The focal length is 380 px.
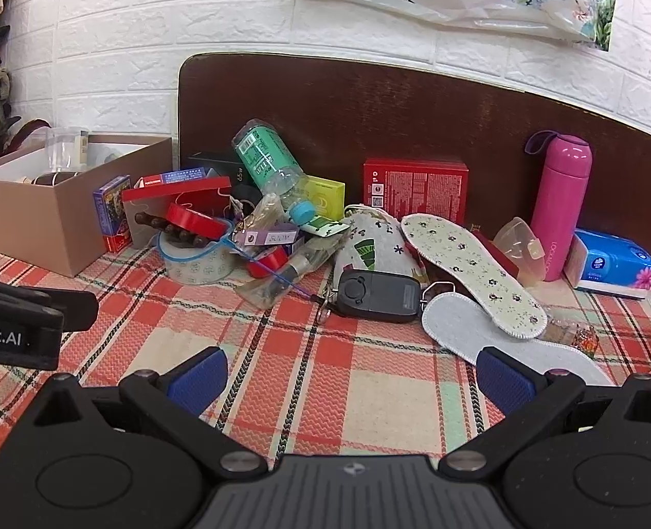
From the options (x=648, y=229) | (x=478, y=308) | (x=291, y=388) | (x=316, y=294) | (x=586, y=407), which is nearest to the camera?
(x=586, y=407)

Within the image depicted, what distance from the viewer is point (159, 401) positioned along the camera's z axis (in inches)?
2.96

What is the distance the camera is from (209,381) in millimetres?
116

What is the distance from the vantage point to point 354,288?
0.396m

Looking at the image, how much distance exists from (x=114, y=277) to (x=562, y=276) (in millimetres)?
599

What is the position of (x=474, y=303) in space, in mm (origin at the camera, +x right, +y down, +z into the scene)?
(151, 40, 370)

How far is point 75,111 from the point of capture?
585mm

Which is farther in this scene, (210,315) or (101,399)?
(210,315)

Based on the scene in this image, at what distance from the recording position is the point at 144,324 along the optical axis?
0.363m

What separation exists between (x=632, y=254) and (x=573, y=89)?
254 mm

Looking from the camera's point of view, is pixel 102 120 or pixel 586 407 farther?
pixel 102 120

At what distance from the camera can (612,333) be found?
37.2 cm

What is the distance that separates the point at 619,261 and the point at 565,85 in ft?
0.867

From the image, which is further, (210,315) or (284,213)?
(284,213)

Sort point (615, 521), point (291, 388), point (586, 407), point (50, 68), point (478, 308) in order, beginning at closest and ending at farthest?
point (615, 521)
point (586, 407)
point (291, 388)
point (478, 308)
point (50, 68)

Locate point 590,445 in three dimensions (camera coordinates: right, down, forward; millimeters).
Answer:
(46, 33, 51)

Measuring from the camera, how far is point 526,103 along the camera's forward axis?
0.434m

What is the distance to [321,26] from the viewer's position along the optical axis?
464mm

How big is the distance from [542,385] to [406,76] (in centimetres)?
46.8

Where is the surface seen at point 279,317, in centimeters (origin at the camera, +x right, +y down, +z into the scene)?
(-4.7, 5.4, 39.0)

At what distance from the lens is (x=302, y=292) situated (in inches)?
16.36

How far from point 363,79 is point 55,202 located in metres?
0.417

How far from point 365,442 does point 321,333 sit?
0.130 meters
